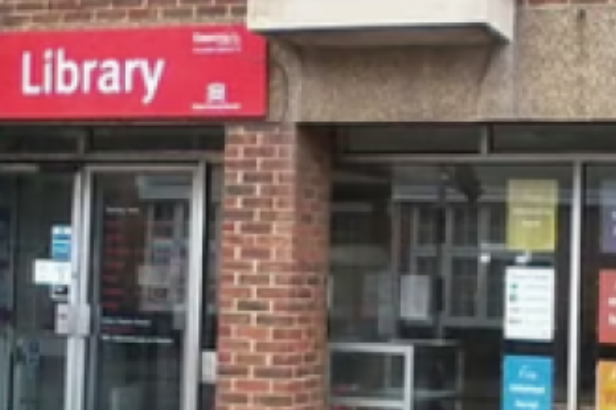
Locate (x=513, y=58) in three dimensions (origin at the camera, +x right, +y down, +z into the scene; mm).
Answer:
(1143, -810, 7810)

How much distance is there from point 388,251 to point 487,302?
0.74 m

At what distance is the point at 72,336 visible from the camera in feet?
32.5

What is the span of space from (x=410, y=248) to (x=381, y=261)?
0.23 metres

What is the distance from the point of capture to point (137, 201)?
9823mm

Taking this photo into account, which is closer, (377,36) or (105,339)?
(377,36)

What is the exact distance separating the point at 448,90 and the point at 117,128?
257 cm

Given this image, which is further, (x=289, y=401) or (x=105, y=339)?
(x=105, y=339)

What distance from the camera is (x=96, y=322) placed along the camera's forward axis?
9.90 metres

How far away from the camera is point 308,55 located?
824cm

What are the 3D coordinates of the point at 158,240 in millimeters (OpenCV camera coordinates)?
(-1030, 245, 9753)

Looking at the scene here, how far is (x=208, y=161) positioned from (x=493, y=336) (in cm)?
229

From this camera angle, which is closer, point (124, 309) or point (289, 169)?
point (289, 169)

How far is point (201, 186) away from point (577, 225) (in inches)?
103

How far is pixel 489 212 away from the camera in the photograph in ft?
28.6

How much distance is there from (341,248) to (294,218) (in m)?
0.96

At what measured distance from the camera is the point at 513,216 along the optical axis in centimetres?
864

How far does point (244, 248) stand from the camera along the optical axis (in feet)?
27.4

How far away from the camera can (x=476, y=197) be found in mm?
8770

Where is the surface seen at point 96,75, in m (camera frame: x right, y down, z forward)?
(-1.31, -0.80, 8.77)

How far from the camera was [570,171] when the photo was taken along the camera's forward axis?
27.9 ft
